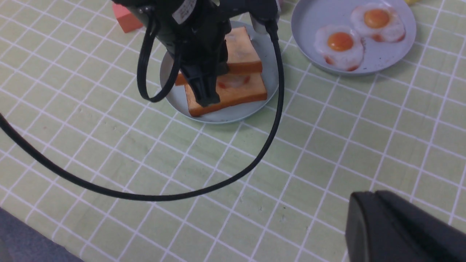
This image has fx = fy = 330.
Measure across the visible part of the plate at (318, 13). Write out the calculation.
Real size ≈ 17.8 cm
Opposite edges: (294, 38), (415, 38)
Apparent size = 415 - 294 = 121 px
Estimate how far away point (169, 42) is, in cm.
31.2
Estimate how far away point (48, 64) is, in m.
0.56
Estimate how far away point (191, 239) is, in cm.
41.4
